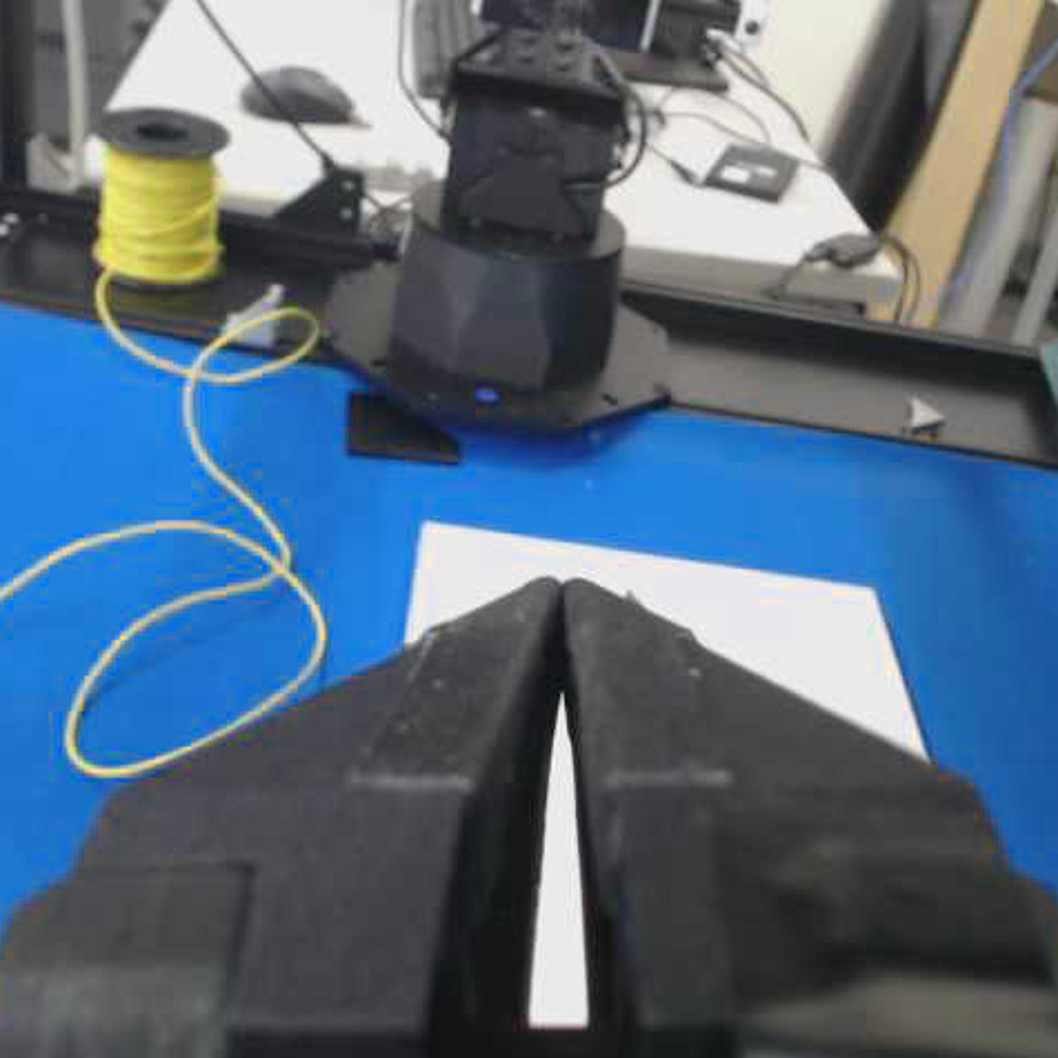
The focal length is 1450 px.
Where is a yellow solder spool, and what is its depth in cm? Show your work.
Position in the image: (165, 196)
Opposite edges: (154, 287), (164, 110)
Span in pixels = √((164 - 154)² + (287 - 110)²) = 177 px
Actual span ≈ 9.9 cm
Distance = focal length · actual span / span in pixels = 1450 · 9.9 / 177 = 81.1 cm
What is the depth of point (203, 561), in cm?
60.6
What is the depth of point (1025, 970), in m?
0.068
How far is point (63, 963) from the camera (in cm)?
6.7
